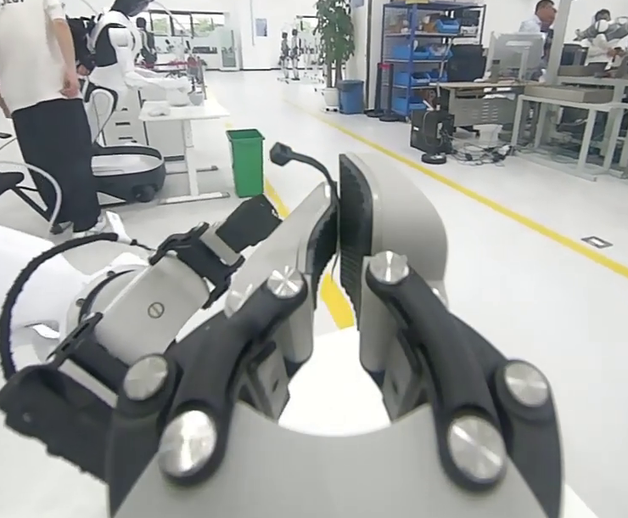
point (x=384, y=91) depth value (meters) = 4.86
range to point (x=443, y=146) (meters) = 3.64
range to point (x=301, y=122) (meters) = 4.71
